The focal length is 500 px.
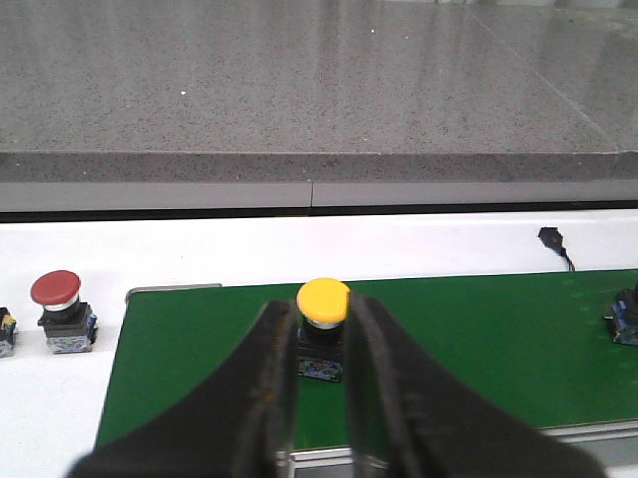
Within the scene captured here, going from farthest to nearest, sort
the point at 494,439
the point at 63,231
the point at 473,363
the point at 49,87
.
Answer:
the point at 49,87 > the point at 63,231 > the point at 473,363 > the point at 494,439

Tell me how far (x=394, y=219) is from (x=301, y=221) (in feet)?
0.393

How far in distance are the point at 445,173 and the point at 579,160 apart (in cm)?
16.5

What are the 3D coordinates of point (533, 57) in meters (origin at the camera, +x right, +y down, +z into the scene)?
(0.365, -0.309, 0.840)

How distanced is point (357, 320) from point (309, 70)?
2.269ft

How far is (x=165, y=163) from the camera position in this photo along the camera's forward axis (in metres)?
0.554

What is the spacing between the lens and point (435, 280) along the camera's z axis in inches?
18.05

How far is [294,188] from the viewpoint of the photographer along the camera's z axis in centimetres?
60.5

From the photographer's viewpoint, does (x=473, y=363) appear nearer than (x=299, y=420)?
No

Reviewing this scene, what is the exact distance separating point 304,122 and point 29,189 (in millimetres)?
326

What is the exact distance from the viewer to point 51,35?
2.565 ft

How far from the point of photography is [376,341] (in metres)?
0.096

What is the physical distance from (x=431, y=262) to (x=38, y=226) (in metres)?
0.458

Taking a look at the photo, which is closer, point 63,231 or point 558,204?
point 63,231

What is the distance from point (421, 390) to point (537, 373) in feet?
1.170

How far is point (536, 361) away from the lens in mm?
397

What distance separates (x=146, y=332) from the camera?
399 millimetres

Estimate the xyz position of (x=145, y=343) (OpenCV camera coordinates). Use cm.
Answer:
(-13.3, 8.0, 39.1)

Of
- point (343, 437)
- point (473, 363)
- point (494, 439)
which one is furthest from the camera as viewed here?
point (473, 363)

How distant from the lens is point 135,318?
40.8 centimetres

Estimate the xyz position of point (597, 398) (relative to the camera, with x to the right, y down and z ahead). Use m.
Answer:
(0.205, 0.117, 0.375)

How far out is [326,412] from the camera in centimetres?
35.4

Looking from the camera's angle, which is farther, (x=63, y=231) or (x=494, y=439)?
(x=63, y=231)
